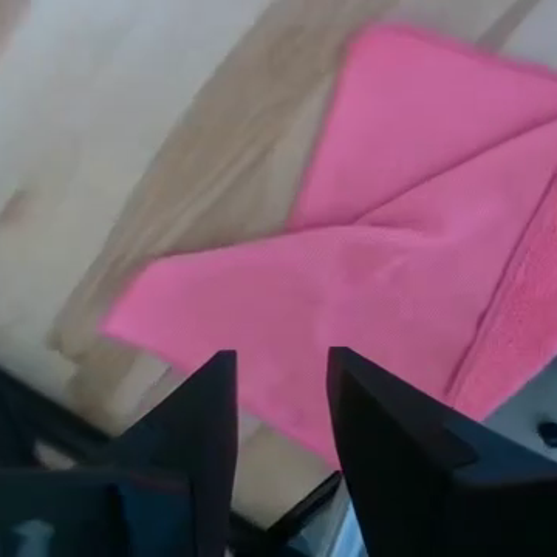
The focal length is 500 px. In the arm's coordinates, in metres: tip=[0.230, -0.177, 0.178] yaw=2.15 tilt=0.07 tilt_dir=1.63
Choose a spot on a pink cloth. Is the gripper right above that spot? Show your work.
Pink cloth: at (399, 279)
Spot straight below the gripper: (234, 195)
Error right in the picture ≈ 0.094 m
Error up in the picture ≈ -0.046 m
Picture right, in the arm's axes = (cos(yaw), sin(yaw)) = (cos(2.15), sin(2.15)) = (-0.547, 0.837)
Picture up, in the arm's axes = (-sin(yaw), cos(yaw)) = (-0.837, -0.547)
Move = error right × picture right + error up × picture up = 0.094 × (-0.547, 0.837) + (-0.046) × (-0.837, -0.547) = (-0.013, 0.104) m
New position = tip + move = (0.230, -0.177) + (-0.013, 0.104) = (0.217, -0.073) m
Distance to move = √((-0.013)² + 0.104²) = 0.105 m
Lined up (within 0.02 m)? 0.105 ≥ 0.02, so no
